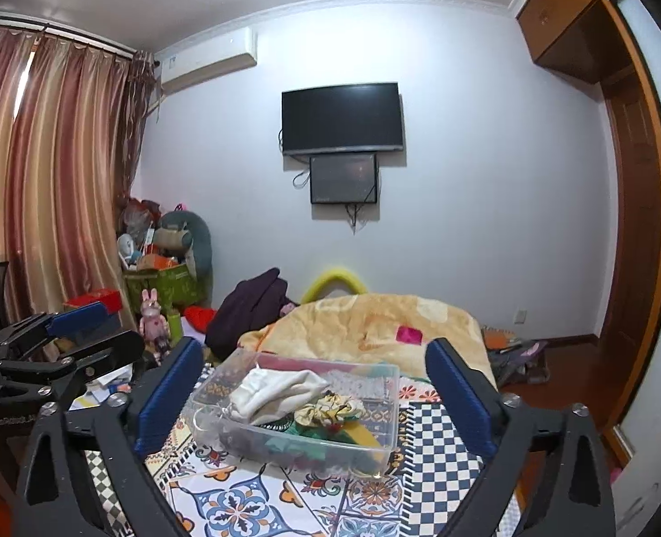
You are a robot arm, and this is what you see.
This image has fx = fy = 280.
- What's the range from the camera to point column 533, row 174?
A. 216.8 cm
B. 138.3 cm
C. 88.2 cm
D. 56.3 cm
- B
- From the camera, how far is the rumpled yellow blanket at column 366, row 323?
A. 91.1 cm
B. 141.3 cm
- A
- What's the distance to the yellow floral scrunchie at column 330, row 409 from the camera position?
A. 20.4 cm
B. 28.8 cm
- B
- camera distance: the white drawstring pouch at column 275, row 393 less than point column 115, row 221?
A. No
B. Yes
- B
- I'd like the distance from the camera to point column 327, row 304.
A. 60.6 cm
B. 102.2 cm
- B
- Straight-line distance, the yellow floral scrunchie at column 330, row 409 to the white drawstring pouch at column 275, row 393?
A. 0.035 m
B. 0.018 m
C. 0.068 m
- C
